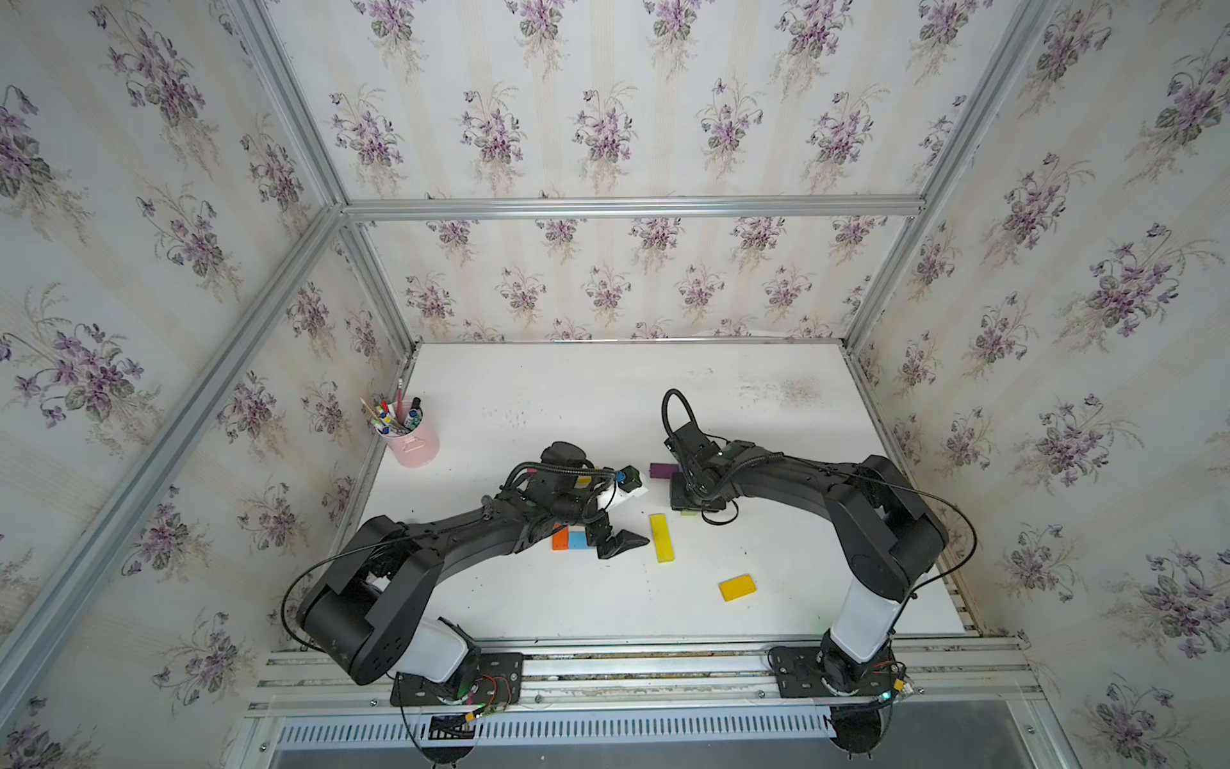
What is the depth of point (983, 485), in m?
0.86
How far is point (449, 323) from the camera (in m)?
1.23
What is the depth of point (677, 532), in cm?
91.1
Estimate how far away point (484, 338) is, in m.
1.26
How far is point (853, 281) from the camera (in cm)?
116.4
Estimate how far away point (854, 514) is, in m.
0.48
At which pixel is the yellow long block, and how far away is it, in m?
(664, 546), 0.884 m
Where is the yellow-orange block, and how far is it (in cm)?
(737, 587), 83.9 cm
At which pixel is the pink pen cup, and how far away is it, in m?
(418, 448), 0.948 m
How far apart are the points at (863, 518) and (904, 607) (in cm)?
16.3
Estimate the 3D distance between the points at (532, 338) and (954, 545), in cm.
106.4
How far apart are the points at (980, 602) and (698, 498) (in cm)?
58.0
